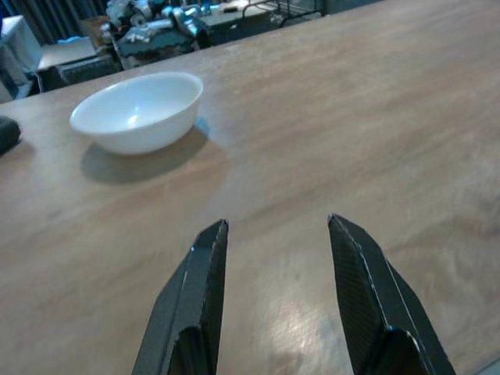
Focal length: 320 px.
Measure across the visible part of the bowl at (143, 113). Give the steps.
Actual span ≈ 13.3 cm
Opposite edges: (75, 131), (199, 100)
Span in pixels = √((199 - 75)² + (131 - 100)²) = 128 px
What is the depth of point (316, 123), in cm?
35.9
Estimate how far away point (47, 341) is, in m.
0.202
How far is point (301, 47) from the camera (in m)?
0.581
